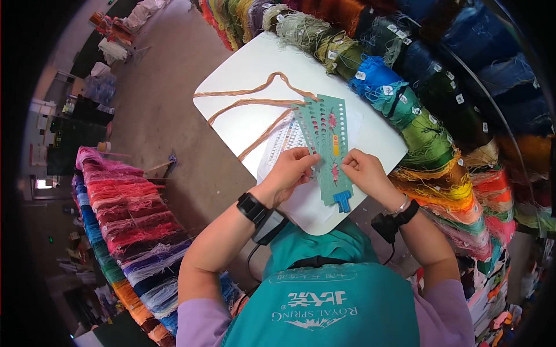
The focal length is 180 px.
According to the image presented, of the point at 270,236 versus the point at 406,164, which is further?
the point at 406,164

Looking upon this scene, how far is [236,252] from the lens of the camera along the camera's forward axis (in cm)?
29.1

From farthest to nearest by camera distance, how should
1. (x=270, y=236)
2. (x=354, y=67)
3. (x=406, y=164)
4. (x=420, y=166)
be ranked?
(x=406, y=164) > (x=420, y=166) > (x=354, y=67) > (x=270, y=236)

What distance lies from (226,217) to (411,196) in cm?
58.7

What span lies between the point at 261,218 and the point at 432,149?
1.290 ft

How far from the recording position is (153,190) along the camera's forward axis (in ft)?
3.155

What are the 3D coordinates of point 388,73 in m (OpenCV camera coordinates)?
(0.218, -0.239, 0.312)

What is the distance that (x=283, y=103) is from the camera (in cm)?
41.6

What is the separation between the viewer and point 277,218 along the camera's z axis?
287 mm

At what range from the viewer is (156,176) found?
5.164 ft

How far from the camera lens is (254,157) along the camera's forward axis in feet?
1.448

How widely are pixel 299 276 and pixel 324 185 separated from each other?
0.205 meters

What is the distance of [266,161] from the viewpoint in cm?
43.6

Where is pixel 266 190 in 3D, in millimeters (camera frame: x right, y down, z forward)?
(-45, 22, 306)

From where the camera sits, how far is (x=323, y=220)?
16.51 inches

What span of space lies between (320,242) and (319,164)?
7.38 inches

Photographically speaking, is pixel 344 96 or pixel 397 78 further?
pixel 344 96

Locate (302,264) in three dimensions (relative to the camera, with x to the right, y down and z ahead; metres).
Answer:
(0.020, 0.181, 0.342)

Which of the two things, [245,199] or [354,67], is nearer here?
[245,199]

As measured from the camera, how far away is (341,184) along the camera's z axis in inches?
16.08

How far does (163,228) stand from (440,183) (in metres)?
1.294

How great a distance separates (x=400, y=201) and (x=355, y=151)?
14.6 centimetres

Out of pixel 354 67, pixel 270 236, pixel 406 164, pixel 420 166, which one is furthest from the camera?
pixel 406 164
